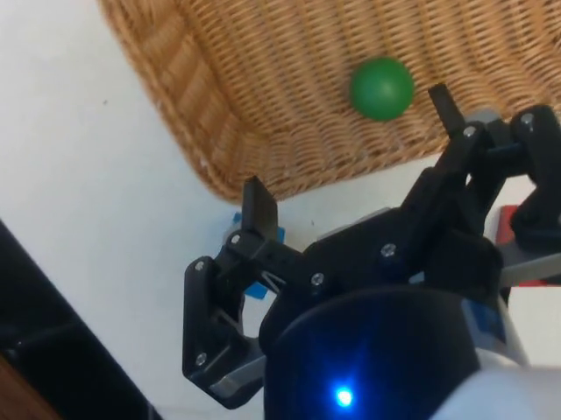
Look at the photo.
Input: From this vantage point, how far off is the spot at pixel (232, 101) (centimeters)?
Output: Close to 40.6 cm.
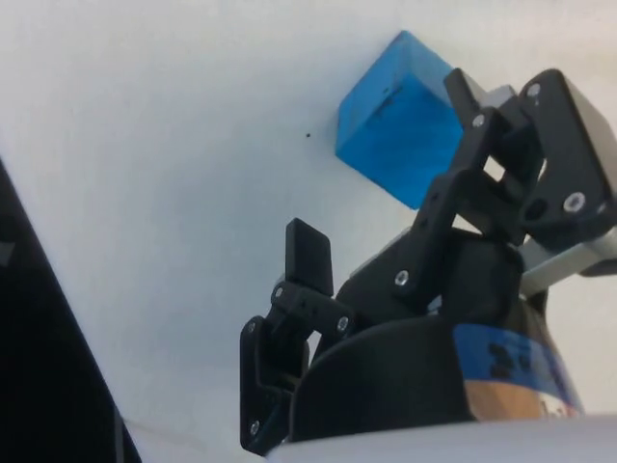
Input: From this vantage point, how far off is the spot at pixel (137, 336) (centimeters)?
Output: Close to 43.1 cm.
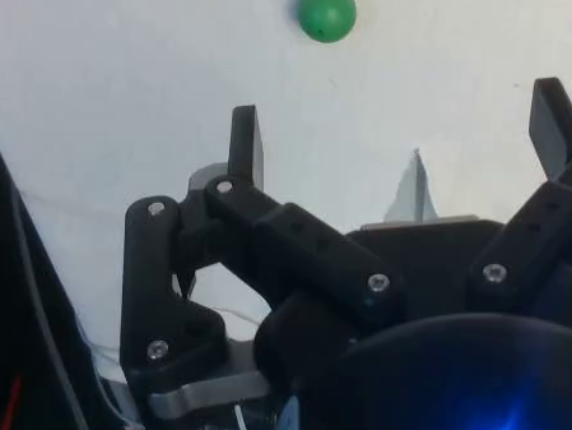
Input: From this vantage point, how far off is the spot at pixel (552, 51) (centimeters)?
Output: Close to 61.6 cm.
